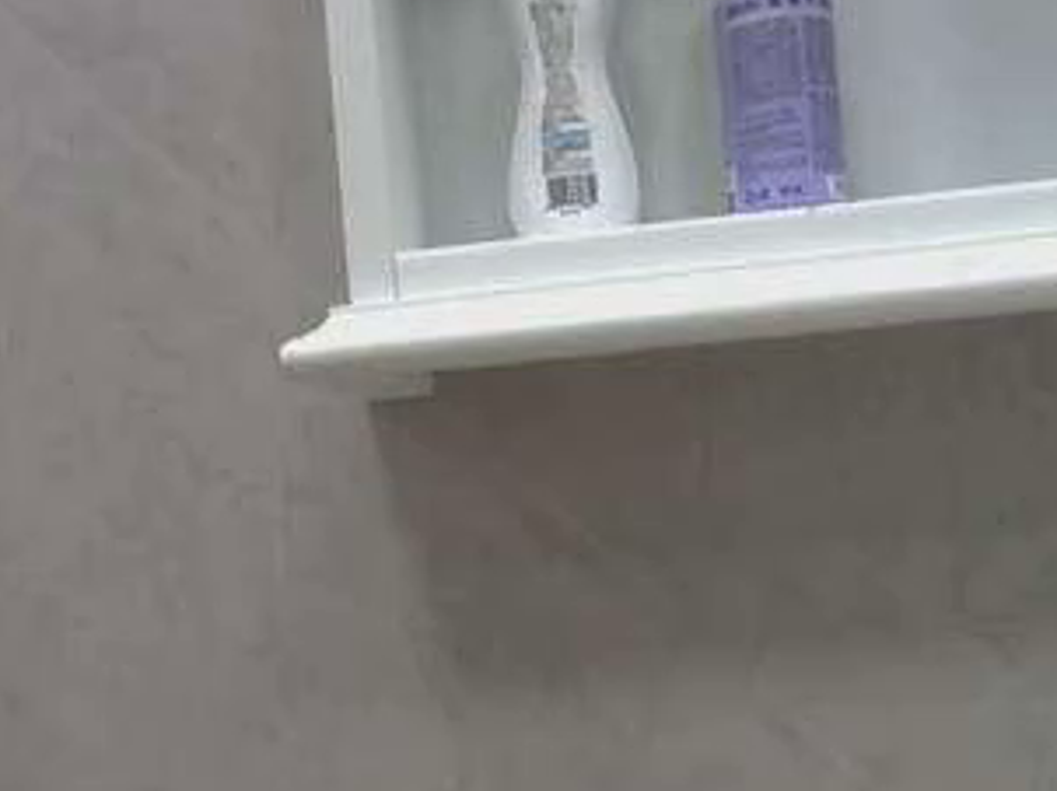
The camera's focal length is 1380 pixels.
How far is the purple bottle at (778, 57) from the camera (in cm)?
50.4
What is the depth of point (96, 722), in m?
0.624
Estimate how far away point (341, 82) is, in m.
0.486
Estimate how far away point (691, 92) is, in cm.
56.3
